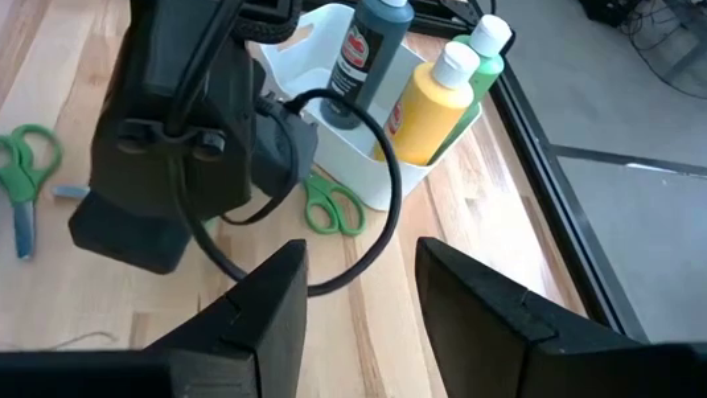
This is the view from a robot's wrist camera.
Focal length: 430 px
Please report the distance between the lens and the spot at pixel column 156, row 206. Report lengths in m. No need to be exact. 0.18
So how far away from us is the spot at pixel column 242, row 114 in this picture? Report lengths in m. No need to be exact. 0.16
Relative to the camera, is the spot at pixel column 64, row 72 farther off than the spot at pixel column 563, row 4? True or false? False
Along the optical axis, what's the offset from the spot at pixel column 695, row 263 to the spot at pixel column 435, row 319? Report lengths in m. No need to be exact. -1.89
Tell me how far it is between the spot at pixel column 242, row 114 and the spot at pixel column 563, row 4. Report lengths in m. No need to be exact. 3.70
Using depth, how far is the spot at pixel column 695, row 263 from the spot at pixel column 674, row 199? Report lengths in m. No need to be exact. 0.38
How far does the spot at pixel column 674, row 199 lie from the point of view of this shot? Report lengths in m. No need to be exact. 2.23
